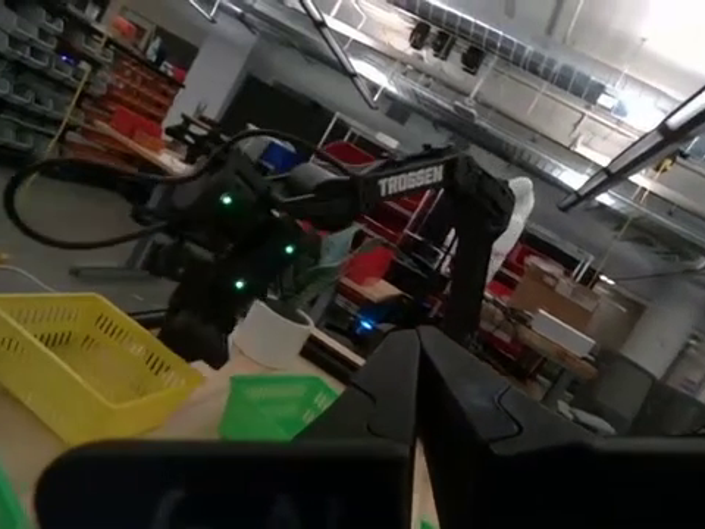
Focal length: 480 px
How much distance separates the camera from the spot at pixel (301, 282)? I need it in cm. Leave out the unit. 70.5
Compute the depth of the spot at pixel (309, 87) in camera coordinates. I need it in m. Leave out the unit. 4.795
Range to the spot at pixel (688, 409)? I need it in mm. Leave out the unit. 2581
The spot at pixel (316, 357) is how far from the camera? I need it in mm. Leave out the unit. 806
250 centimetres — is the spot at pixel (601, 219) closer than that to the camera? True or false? False
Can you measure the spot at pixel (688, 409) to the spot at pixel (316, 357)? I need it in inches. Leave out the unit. 107.6
